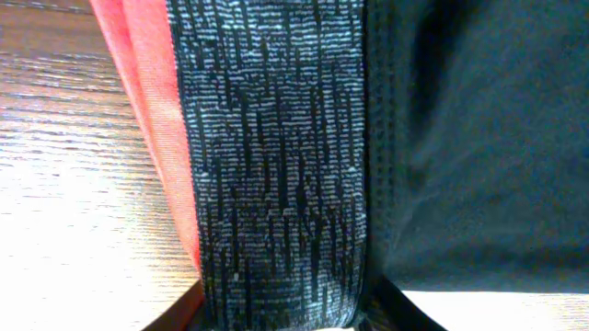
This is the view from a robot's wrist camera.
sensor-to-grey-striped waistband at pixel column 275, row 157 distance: 6.6 cm
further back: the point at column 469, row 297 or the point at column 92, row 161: the point at column 469, row 297
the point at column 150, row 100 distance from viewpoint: 6.7 cm
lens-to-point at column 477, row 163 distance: 8.9 cm
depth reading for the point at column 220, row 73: 6.2 cm
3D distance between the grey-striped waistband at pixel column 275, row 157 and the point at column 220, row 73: 2.1 cm
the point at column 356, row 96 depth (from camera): 6.7 cm
